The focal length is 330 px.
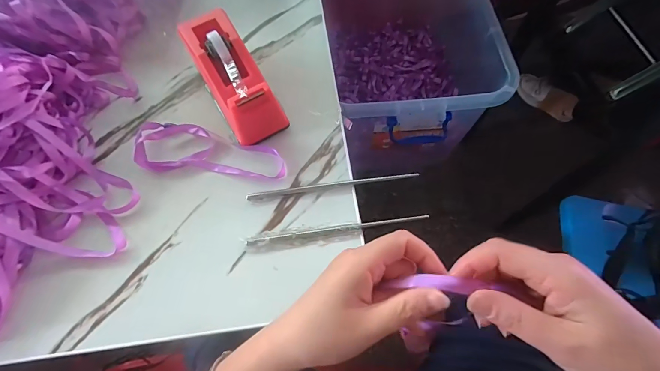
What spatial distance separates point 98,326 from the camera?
0.30 metres

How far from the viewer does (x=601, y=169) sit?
0.62m

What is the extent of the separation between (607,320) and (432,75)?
2.102 ft

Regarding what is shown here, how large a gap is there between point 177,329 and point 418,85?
0.64m

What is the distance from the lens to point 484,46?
0.61 meters

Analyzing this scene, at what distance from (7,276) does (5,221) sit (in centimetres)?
5.4

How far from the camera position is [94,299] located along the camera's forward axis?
31.6 centimetres

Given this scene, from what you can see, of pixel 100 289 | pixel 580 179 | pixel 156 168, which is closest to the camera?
pixel 100 289

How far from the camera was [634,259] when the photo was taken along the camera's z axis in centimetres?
57.2

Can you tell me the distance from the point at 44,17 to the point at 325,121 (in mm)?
362

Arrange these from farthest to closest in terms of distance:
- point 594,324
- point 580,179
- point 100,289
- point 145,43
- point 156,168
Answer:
point 580,179, point 145,43, point 156,168, point 100,289, point 594,324

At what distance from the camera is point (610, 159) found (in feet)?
1.96

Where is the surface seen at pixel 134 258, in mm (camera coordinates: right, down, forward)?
(-196, 74, 330)

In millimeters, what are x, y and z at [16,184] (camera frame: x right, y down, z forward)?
(-306, -1, 321)

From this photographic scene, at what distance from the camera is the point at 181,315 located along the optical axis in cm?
31.0

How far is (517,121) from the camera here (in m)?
1.20

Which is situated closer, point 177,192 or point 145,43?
point 177,192

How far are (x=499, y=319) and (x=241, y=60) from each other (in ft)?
1.09

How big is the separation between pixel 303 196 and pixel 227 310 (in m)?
0.13

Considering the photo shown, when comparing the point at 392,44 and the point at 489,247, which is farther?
the point at 392,44

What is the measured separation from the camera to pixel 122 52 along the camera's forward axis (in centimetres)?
43.7

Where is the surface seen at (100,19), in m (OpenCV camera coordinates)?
(-0.298, -0.216, 0.428)

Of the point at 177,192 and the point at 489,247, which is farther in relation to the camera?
the point at 177,192
